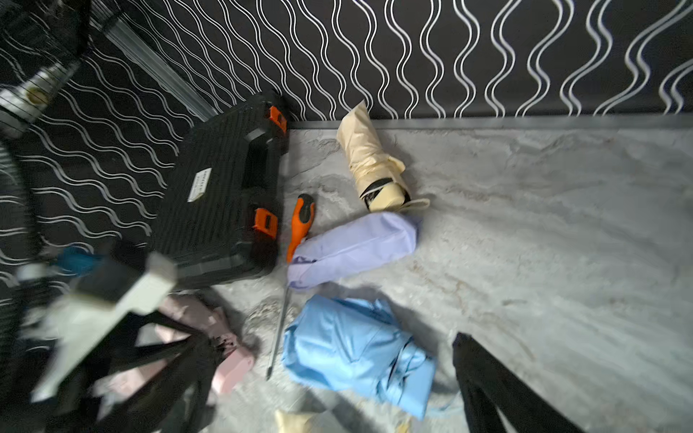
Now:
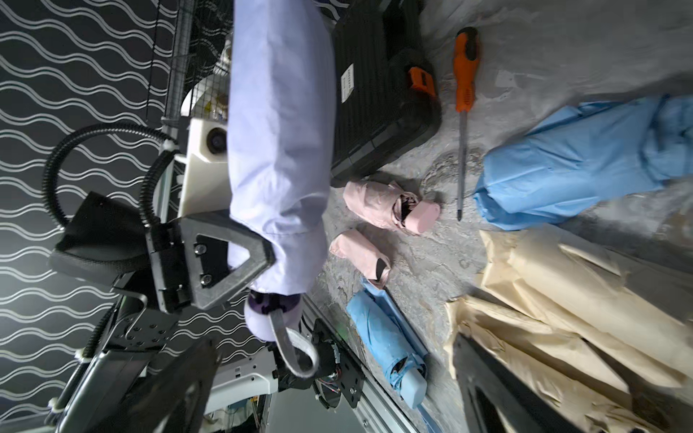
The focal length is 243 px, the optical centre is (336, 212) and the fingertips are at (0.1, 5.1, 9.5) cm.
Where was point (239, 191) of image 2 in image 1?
out of view
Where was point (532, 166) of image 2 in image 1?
[326, 340]
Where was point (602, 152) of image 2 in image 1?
[364, 363]
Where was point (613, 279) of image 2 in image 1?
out of view
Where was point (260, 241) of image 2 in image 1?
out of view
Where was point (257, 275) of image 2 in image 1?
out of view
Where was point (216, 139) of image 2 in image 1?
out of view
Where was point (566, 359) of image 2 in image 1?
out of view
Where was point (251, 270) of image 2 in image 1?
out of view
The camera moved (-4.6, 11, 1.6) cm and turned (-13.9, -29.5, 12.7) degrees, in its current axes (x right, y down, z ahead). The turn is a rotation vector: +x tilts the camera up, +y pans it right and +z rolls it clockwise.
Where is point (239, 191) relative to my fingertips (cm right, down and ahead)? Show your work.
In image 1: out of view, so can't triangulate
Depth by eye ≈ 14.0 cm
Right of the camera = (x − centre x) × depth ÷ focal length = (239 − 336) × 14.0 ÷ 243 = -5.6 cm
Down from the camera = (y − centre y) × depth ÷ focal length = (191 − 212) × 14.0 ÷ 243 = -1.2 cm
From the fingertips = (right, down, depth) − fingertips = (-5.6, -1.2, 14.0) − (0.1, 5.1, 9.5) = (-5.7, -6.3, 4.5) cm
Between the fingers? no
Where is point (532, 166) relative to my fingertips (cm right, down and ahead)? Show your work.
In image 1: (326, 340)
Lens distortion: small, but non-square pixels can throw off triangulation
Depth by eye ≈ 24.5 cm
Right of the camera ≈ 19.9 cm
Down from the camera ≈ -4.3 cm
From the fingertips = (right, down, depth) − fingertips = (19.9, -4.3, 24.5) − (0.1, 5.1, 9.5) = (19.8, -9.4, 15.0) cm
Between the fingers? no
